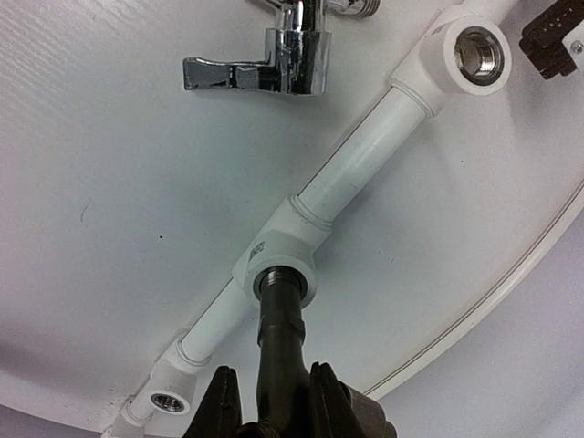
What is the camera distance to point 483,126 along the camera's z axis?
212 mm

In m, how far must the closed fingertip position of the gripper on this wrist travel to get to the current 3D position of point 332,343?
0.268

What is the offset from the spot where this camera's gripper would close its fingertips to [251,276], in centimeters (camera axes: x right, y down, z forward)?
(-2.0, -2.1, 7.0)

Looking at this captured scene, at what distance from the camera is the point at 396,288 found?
30.9cm

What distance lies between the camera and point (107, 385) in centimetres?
26.9

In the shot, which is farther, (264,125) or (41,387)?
(41,387)

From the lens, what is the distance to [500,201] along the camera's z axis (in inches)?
11.17

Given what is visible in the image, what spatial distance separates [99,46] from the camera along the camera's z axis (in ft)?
0.366

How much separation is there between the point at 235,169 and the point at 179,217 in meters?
0.045

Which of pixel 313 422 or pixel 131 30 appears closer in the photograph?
pixel 313 422

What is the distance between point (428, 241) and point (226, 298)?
0.192 metres

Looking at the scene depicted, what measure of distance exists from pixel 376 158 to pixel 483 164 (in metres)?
0.145

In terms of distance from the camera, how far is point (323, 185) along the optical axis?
17.9 cm

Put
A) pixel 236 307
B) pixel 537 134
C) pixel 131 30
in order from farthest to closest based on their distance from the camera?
pixel 537 134
pixel 236 307
pixel 131 30

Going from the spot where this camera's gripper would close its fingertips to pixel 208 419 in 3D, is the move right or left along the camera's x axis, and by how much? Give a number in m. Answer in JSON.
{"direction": "left", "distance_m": 0.021}

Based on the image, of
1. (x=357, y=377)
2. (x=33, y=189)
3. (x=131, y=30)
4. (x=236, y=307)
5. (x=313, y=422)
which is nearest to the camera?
(x=313, y=422)

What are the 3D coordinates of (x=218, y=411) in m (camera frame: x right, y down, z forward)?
(-0.017, 0.048, 0.067)

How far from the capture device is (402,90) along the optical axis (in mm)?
154

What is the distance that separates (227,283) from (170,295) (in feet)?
0.145

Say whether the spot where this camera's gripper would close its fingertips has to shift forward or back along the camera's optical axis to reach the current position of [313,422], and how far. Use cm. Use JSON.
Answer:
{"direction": "back", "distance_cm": 2.0}

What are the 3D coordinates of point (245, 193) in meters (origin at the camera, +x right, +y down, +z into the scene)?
(-0.023, -0.015, 0.186)

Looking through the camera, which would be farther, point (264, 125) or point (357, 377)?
point (357, 377)

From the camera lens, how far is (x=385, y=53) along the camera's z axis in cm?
15.6

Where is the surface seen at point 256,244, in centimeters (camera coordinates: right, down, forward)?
(-1.7, 1.4, 18.2)

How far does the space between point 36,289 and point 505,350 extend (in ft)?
2.144

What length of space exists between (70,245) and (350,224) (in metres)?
0.194

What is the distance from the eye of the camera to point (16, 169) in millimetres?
127
